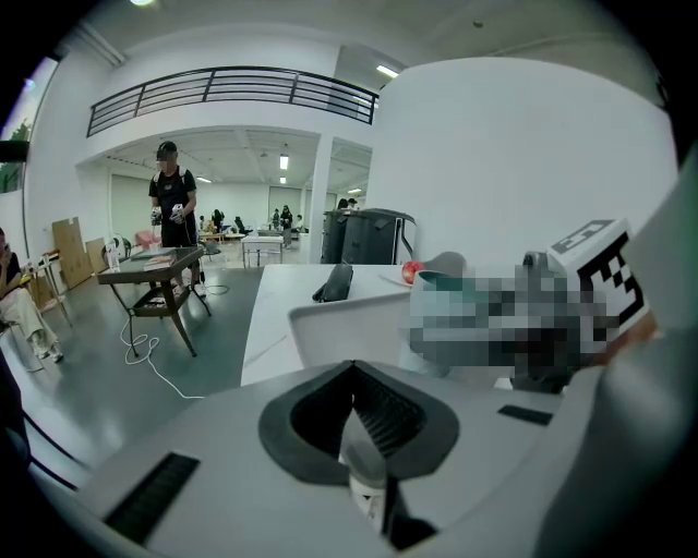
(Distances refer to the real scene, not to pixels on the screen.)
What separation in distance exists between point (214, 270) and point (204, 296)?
1045 millimetres

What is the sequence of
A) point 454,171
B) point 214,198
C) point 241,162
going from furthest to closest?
point 214,198
point 241,162
point 454,171

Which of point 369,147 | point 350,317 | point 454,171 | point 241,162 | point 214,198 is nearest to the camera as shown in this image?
point 350,317

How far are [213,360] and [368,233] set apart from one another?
1.566 meters

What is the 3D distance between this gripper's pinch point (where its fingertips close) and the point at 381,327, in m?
0.171

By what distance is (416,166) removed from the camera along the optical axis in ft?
5.619

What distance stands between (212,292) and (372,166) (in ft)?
10.268

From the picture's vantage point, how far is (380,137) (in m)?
2.272

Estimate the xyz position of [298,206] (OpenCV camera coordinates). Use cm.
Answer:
(-169.7, -238.4, 501.6)

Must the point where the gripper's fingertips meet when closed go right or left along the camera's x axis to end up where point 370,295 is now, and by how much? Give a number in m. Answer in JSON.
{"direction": "right", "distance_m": 0.045}

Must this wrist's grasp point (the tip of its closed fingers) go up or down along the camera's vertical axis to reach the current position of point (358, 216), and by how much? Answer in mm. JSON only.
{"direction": "up", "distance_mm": 645}

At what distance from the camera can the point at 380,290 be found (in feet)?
1.540

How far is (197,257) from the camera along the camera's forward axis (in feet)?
3.285

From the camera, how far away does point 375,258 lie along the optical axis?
4.997ft

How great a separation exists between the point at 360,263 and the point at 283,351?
1.367 m

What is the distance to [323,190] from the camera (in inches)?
99.69

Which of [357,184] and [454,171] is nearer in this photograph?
[454,171]

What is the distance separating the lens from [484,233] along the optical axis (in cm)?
113.6

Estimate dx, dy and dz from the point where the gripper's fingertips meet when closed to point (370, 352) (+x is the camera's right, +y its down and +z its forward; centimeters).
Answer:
(2.0, 4.8, 10.4)

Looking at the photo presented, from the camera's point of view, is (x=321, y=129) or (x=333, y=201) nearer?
(x=321, y=129)

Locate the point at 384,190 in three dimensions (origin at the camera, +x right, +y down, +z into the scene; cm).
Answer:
(52.5, -136.1, 231.2)

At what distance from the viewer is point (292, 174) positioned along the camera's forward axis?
433.7 cm

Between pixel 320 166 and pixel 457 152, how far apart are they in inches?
79.67

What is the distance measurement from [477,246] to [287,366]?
5.273 feet

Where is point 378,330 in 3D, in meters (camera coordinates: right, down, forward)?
(0.048, 0.086, 0.263)

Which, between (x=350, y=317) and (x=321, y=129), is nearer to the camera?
(x=350, y=317)

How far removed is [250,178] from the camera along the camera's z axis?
172.89 inches
